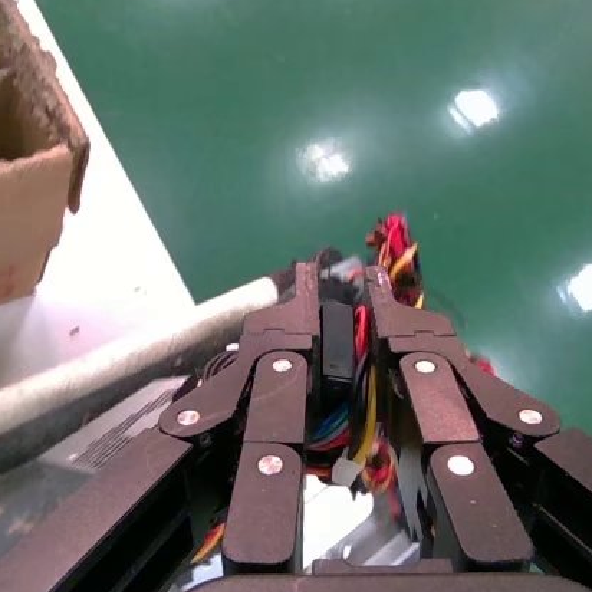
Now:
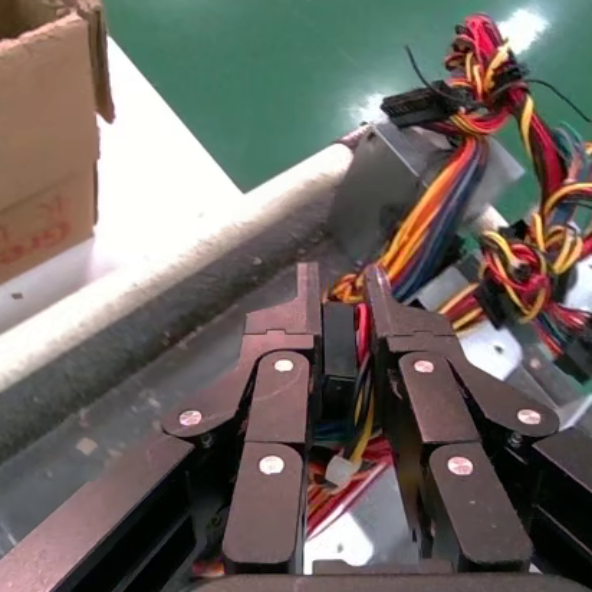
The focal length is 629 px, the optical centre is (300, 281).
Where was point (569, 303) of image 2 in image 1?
hidden
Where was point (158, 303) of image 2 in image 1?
[84, 399]
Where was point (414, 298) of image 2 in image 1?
hidden
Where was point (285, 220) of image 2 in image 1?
[209, 337]
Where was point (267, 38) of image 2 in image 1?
[238, 90]
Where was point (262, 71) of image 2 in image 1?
[225, 120]
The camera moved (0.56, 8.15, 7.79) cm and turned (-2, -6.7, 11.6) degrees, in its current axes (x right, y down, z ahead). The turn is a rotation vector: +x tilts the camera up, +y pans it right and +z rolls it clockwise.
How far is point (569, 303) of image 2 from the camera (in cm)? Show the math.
In image 1: hidden, so can't triangulate
Estimated depth ≈ 36.0 cm
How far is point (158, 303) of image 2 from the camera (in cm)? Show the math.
In image 1: (84, 399)
Lens distortion: small
With the camera's turn undone = (84, 399) rotated by (2, 6.7, -11.6) degrees = (189, 406)
Shift in y = 406 − 303 = 103 px
Pixels from centre = 406 − 281 = 125 px
Depth = (focal length × move down − pixels from centre × move ahead) / shift = (629 × 8.15 − 125 × 7.79) / 103 = (5126.35 − 973.75) / 103 = 4152.6 / 103 = 40.3 cm
